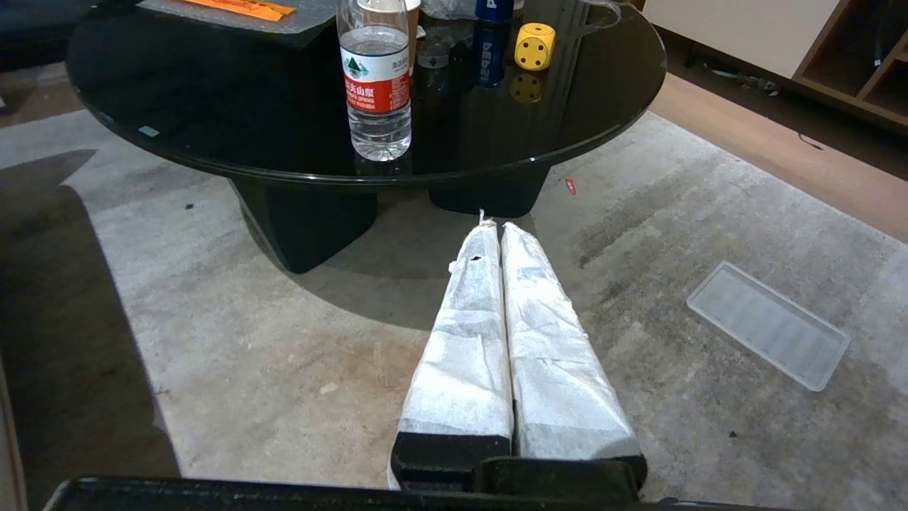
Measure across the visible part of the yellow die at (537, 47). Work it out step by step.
True size ≈ 5.3 cm
Opposite edges: (516, 43), (553, 50)
Apparent size = √((553 − 516)² + (50 − 43)²) = 38 px
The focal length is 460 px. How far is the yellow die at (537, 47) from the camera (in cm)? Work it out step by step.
Depth = focal length × true size / apparent size = 460 × 5.3 / 38 = 64.2 cm
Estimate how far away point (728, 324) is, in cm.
90.5
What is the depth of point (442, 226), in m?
1.05
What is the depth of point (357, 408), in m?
0.75
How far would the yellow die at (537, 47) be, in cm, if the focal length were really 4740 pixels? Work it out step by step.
Depth = focal length × true size / apparent size = 4740 × 5.3 / 38 = 661.1 cm
